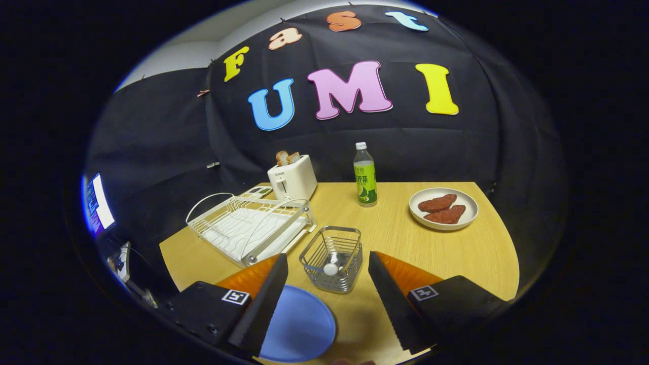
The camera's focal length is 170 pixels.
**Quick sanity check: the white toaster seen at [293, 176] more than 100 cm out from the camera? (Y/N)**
N

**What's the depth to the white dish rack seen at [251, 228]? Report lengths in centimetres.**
47.7 cm

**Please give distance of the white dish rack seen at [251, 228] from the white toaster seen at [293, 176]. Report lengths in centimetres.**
24.1 cm

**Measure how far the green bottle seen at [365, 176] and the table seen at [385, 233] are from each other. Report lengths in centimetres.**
18.8 cm

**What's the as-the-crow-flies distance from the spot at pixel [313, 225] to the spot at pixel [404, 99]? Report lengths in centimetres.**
65.2 cm

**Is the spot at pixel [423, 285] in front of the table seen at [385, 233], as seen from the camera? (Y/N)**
Y

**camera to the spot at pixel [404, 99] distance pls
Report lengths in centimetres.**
53.4 cm

